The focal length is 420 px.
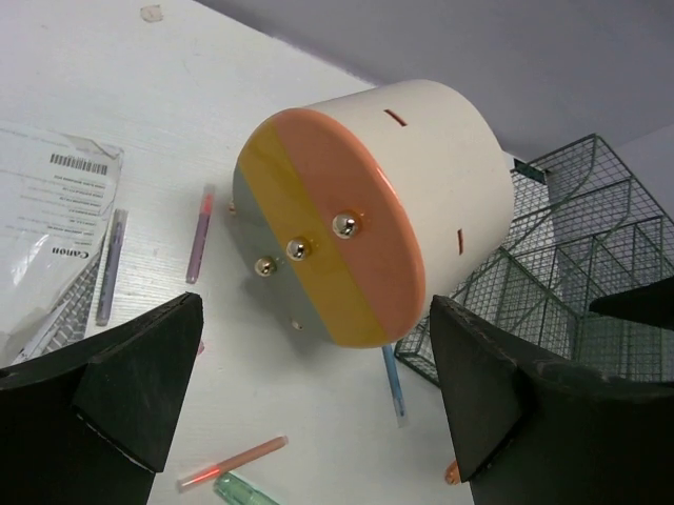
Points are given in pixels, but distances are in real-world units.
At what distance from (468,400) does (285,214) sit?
0.31 metres

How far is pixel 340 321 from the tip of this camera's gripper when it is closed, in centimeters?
25.9

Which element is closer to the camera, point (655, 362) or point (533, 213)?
point (655, 362)

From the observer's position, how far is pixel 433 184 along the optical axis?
32.2 centimetres

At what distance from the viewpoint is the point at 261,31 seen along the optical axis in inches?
23.98

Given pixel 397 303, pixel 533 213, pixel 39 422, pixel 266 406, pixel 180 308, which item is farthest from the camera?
pixel 533 213

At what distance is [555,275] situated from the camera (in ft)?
2.79

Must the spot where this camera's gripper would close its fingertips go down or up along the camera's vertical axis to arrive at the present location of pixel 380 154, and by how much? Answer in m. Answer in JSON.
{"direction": "up", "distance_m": 0.093}

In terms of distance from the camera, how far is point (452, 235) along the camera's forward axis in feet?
1.08

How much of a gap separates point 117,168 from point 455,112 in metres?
0.35

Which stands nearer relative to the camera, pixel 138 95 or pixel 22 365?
pixel 22 365

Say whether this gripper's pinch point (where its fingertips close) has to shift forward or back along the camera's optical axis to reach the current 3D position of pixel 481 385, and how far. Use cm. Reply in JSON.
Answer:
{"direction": "back", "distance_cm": 5.2}

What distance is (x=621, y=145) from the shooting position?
849 millimetres

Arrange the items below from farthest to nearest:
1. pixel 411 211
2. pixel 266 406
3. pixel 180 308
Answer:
1. pixel 266 406
2. pixel 411 211
3. pixel 180 308

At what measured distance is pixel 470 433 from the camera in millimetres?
105

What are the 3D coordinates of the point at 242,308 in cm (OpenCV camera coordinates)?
(-10.0, 6.1, 48.2)

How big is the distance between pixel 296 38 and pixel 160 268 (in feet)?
1.35

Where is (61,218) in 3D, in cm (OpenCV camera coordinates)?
(-26.2, -3.8, 40.1)

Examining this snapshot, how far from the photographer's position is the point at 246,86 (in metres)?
0.56

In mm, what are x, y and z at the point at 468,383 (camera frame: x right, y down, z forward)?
(36, 33, 107)

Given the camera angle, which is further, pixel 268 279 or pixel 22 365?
pixel 268 279

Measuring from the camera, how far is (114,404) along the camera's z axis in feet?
0.30

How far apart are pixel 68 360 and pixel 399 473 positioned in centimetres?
54.2

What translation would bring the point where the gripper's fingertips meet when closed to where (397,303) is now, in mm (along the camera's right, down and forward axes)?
(61, 22, 188)

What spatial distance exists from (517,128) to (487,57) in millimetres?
220

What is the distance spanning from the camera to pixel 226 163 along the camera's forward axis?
1.694 feet

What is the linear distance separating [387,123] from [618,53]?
543 mm
